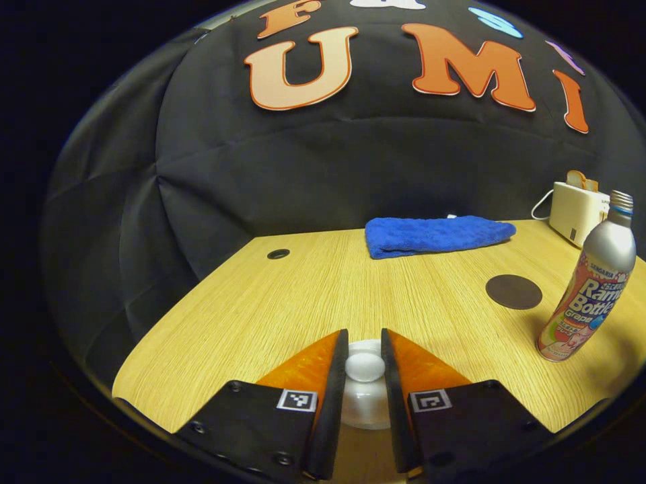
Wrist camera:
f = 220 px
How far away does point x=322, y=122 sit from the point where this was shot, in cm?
45.1 centimeters.
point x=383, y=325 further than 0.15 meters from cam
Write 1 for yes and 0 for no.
1
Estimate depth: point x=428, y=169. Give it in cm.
45.7 centimeters.
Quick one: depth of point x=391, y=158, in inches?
18.4 inches.
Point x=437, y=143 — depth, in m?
0.414 meters.
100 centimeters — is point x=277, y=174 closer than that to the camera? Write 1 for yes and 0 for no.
1
